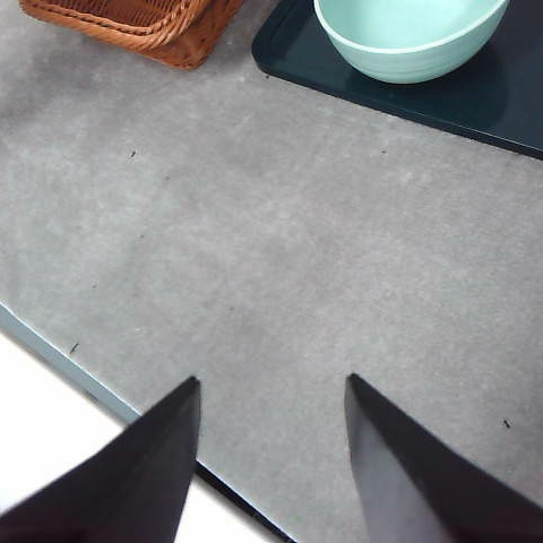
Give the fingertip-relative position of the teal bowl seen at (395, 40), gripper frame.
88 mm to the right, 93 mm up and 291 mm forward to reach the teal bowl seen at (395, 40).
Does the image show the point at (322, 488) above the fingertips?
No.
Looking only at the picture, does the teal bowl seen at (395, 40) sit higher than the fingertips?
Yes.
